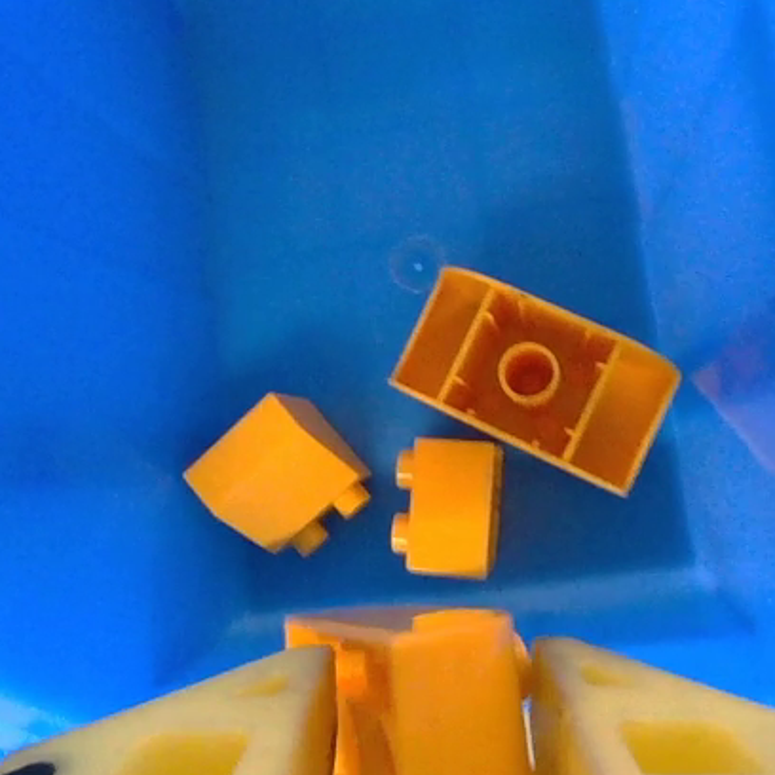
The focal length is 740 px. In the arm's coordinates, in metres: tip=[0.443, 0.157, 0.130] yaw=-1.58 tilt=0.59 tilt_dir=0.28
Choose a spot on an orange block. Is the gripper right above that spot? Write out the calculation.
Orange block: pixel (282, 470)
Spot straight below the gripper: (433, 676)
Error right in the image: about -0.053 m
Error up in the image: about 0.029 m
Image right, in the arm's axes = (cos(yaw), sin(yaw)) = (cos(-1.58), sin(-1.58)) = (-0.009, -1.000)
Image up, in the arm's axes = (-sin(yaw), cos(yaw)) = (1.000, -0.009)
Move = error right * image right + error up * image up = -0.053 * (-0.009, -1.000) + 0.029 * (1.000, -0.009) = (0.029, 0.053) m
Goal = tip + move = (0.443, 0.157) + (0.029, 0.053) = (0.472, 0.210) m
Distance to move = sqrt(0.029^2 + 0.053^2) = 0.060 m
Lined up (within 0.02 m)? 0.060 >= 0.02, so no
